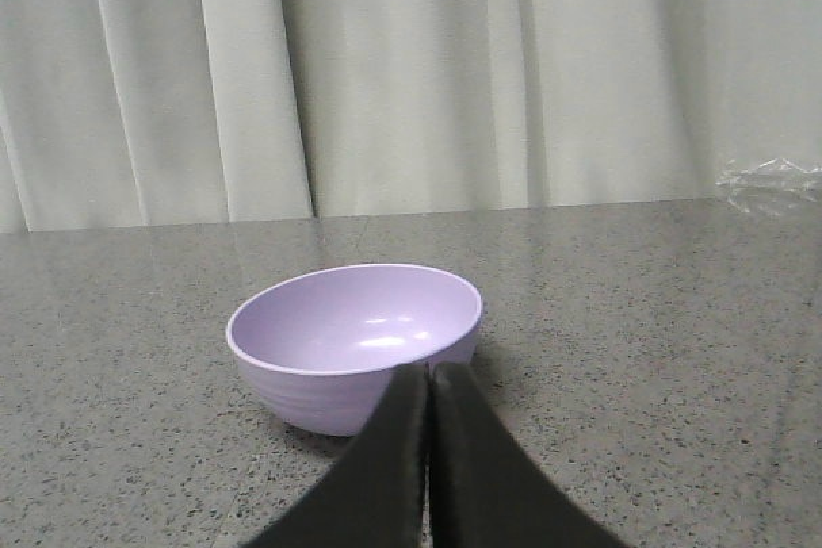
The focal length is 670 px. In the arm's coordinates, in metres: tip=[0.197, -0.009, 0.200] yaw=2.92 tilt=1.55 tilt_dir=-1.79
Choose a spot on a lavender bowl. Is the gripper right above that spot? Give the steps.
Lavender bowl: at (320, 340)
Going straight down, the gripper lands: below the picture
Gap right in the picture ≈ -0.068 m
Gap up in the picture ≈ 0.248 m
Picture right, in the arm's axes = (cos(yaw), sin(yaw)) = (cos(2.92), sin(2.92)) = (-0.976, 0.220)
Picture up, in the arm's axes = (-sin(yaw), cos(yaw)) = (-0.220, -0.976)
Move = gap right × picture right + gap up × picture up = -0.068 × (-0.976, 0.220) + 0.248 × (-0.220, -0.976) = (0.012, -0.257) m
Target = tip + move = (0.197, -0.009) + (0.012, -0.257) = (0.209, -0.266) m
Length of the move = √(0.012² + (-0.257)²) = 0.257 m
Lined up (within 0.02 m)? 0.257 ≥ 0.02, so no
